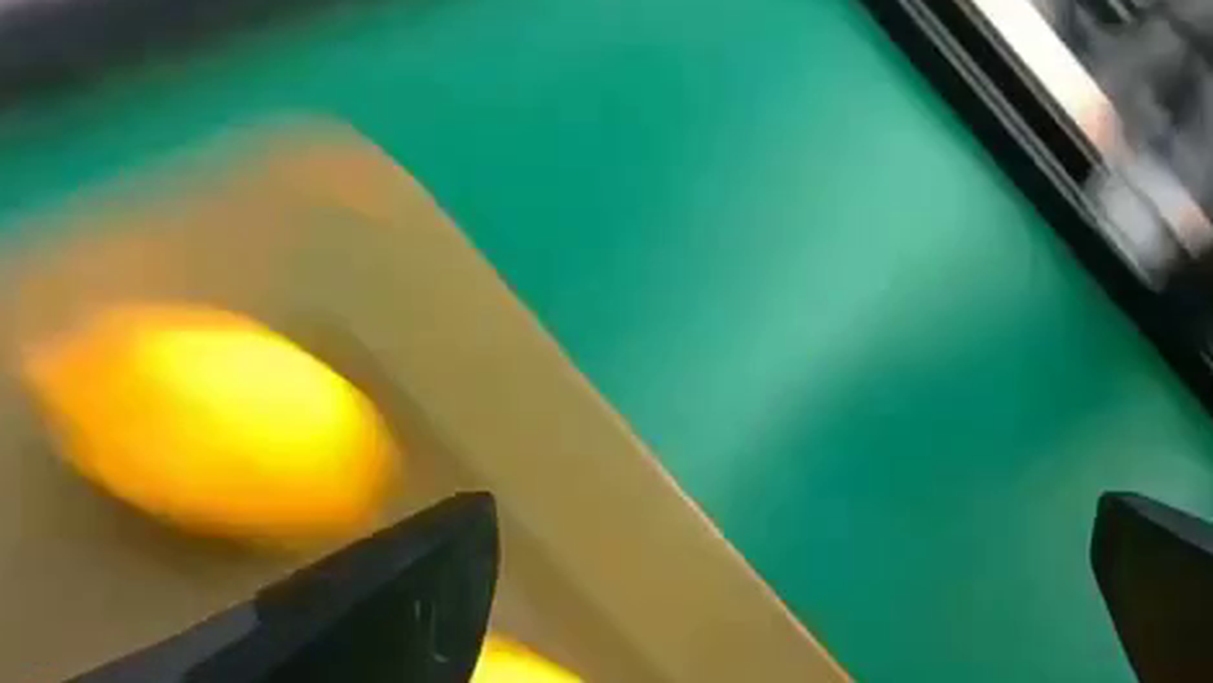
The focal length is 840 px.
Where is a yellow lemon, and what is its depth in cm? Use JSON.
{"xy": [215, 425], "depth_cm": 17.1}
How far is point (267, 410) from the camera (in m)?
0.178
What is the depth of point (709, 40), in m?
0.383
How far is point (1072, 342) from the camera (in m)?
0.445
